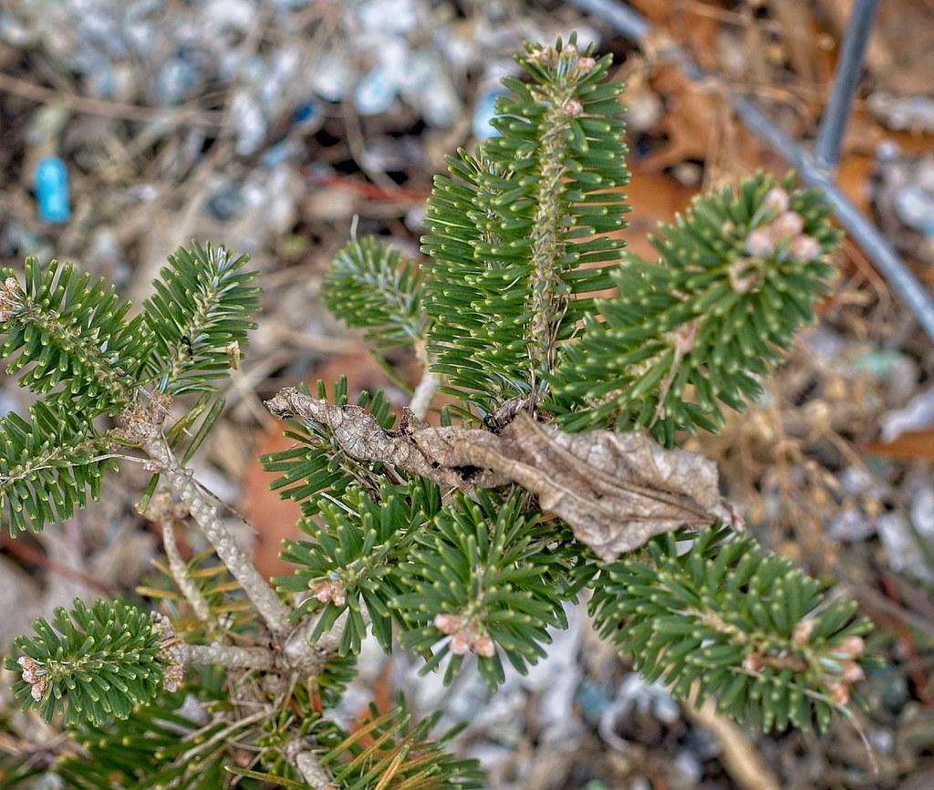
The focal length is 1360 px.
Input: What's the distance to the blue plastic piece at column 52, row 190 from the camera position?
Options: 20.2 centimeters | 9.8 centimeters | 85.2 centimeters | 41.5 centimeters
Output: 41.5 centimeters
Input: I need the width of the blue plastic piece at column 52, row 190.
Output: 1.0 centimeters
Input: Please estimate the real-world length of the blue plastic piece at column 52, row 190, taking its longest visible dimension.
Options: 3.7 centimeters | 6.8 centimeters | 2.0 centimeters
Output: 2.0 centimeters
